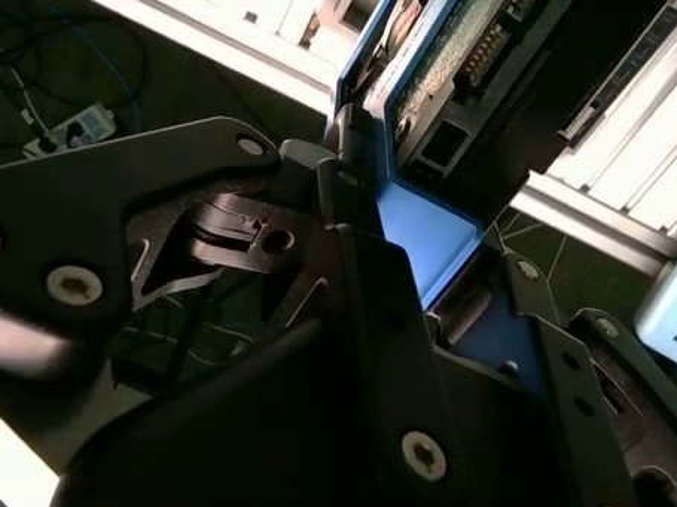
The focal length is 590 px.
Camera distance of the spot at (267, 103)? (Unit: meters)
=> approx. 1.305 meters
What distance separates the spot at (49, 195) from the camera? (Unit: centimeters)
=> approx. 7.7 centimeters
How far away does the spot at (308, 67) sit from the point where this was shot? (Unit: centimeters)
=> approx. 40.9 centimeters
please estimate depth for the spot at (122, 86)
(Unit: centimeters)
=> approx. 130.3 centimeters
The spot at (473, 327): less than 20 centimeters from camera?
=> yes
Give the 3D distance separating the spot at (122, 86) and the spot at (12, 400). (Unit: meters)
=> approx. 1.372 meters
